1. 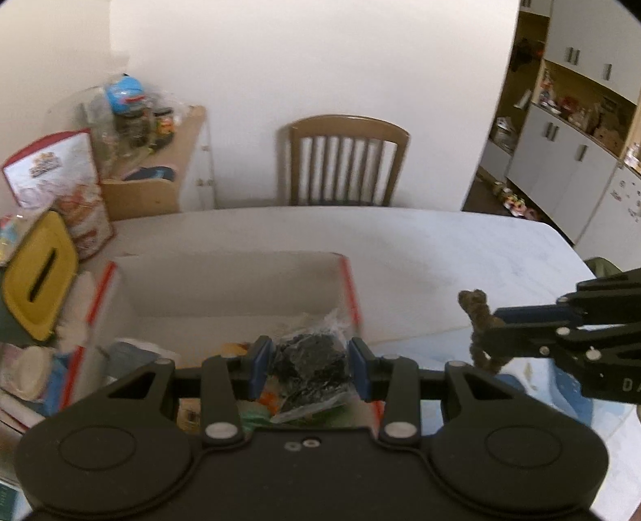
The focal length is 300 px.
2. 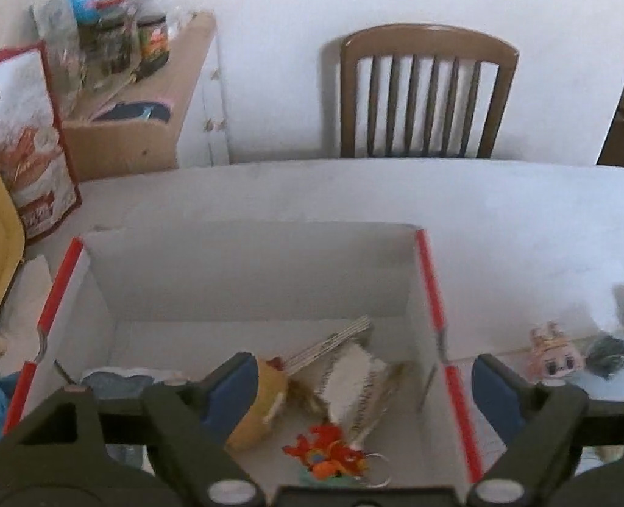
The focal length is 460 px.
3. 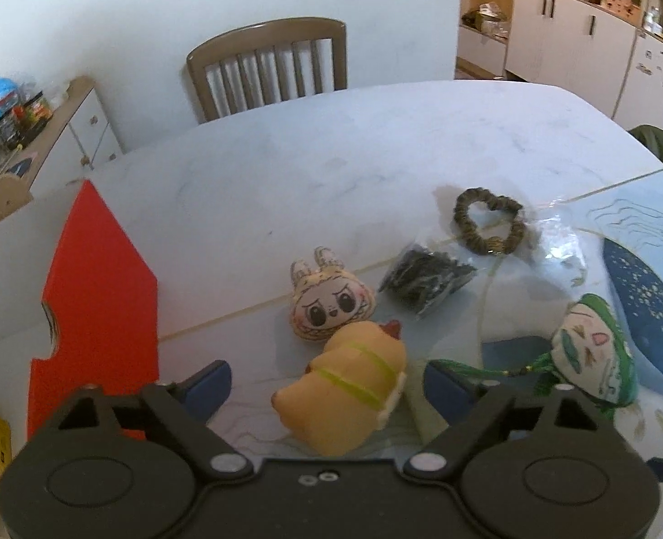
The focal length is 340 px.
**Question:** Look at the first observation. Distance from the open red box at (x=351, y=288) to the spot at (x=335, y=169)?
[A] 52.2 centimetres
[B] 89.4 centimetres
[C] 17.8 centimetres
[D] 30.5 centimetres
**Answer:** [B] 89.4 centimetres

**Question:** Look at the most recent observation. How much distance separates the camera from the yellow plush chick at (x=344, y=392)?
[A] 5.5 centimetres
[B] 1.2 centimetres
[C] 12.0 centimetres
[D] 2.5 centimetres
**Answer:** [C] 12.0 centimetres

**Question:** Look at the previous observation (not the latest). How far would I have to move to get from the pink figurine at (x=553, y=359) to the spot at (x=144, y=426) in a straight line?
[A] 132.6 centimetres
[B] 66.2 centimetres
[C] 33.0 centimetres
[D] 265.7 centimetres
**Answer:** [C] 33.0 centimetres

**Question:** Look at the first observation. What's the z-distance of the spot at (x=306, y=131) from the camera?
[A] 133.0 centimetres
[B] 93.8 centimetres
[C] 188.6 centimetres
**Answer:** [B] 93.8 centimetres

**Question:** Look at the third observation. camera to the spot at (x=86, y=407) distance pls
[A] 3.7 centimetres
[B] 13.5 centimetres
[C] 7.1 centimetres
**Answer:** [C] 7.1 centimetres

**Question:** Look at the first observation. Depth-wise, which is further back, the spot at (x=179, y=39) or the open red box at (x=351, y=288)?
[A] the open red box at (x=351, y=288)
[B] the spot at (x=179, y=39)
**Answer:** [B] the spot at (x=179, y=39)

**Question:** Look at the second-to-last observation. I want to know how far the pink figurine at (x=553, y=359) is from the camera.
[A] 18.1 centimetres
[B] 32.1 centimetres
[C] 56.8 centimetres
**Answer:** [B] 32.1 centimetres

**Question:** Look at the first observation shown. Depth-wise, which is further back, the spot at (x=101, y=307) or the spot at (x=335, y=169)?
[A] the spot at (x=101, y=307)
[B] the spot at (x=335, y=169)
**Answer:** [B] the spot at (x=335, y=169)

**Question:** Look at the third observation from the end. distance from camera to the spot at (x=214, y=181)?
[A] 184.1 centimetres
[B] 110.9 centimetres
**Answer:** [B] 110.9 centimetres

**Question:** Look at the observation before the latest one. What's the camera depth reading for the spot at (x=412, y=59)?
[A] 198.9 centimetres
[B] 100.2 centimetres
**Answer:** [B] 100.2 centimetres

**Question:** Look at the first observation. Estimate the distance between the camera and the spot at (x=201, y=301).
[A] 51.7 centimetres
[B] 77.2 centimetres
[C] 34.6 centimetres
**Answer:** [C] 34.6 centimetres

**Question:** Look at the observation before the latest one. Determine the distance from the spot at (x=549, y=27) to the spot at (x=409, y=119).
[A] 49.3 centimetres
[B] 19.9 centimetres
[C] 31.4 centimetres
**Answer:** [A] 49.3 centimetres

